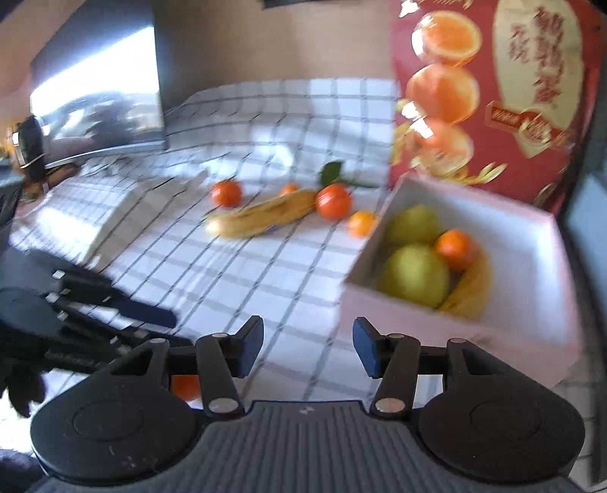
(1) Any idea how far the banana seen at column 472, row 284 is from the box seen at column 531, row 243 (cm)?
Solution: 14.0
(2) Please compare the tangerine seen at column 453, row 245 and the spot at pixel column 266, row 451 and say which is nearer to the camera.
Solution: spot at pixel column 266, row 451
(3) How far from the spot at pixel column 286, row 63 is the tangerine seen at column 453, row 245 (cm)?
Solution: 38.7
